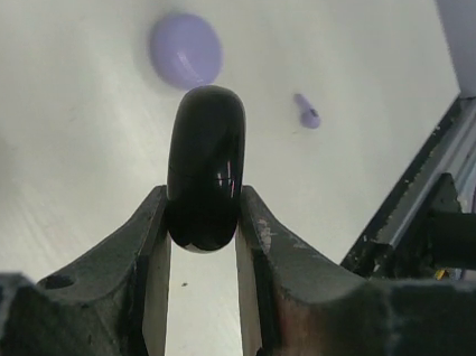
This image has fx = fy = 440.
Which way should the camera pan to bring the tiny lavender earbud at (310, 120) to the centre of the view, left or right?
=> right
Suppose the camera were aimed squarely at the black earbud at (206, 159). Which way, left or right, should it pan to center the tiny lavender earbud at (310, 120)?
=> right
